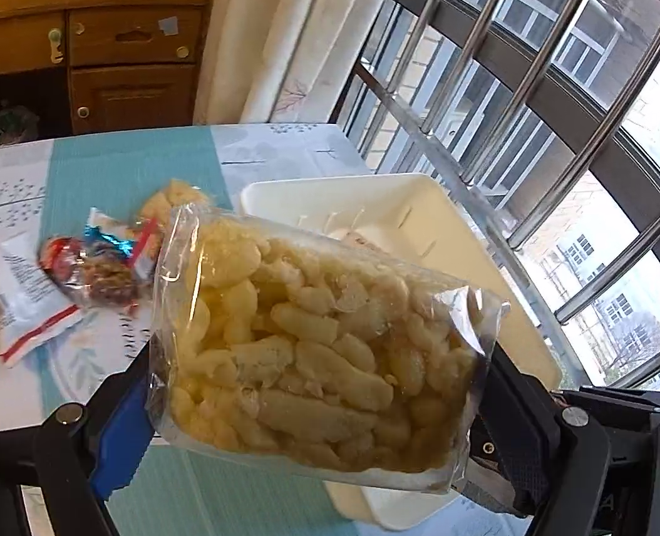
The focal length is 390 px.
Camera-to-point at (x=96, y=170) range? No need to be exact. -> The depth is 408 millimeters.
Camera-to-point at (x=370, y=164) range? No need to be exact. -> The depth is 725 millimeters.
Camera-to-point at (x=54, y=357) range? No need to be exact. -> The depth is 276 millimeters.
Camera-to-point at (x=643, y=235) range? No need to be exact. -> The depth is 305 millimeters.
